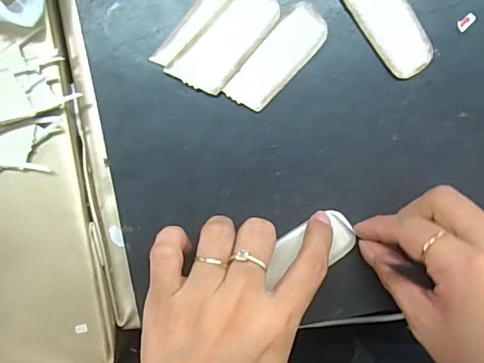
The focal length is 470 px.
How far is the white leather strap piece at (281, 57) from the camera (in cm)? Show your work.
Opposite edges: (316, 10), (239, 104)
Actual span ≈ 7.1 cm
Span in the image = sqrt((316 - 239)^2 + (104 - 10)^2) = 122 px
Depth = focal length * actual span / span in the image = 470 * 7.1 / 122 = 27.4 cm
